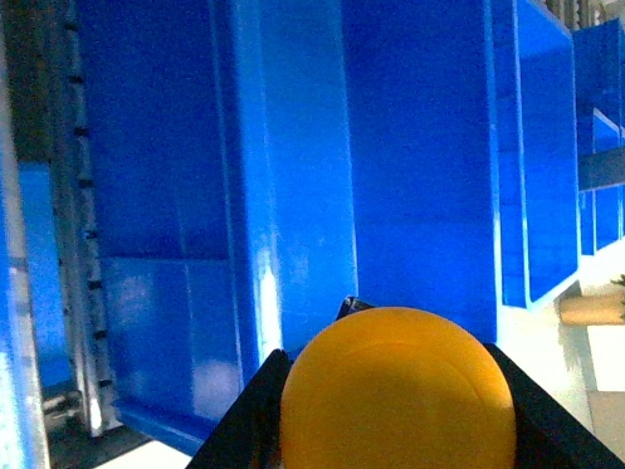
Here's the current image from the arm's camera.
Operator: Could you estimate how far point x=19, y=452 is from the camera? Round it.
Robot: about 15 cm
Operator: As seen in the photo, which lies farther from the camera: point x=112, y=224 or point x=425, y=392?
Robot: point x=112, y=224
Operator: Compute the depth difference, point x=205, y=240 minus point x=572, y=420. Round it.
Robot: about 18 cm
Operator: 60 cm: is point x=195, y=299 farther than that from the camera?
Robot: no
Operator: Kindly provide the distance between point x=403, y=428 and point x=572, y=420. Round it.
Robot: about 3 cm
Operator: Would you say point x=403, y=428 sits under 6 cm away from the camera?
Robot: no
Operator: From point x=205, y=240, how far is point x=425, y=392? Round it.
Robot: about 20 cm
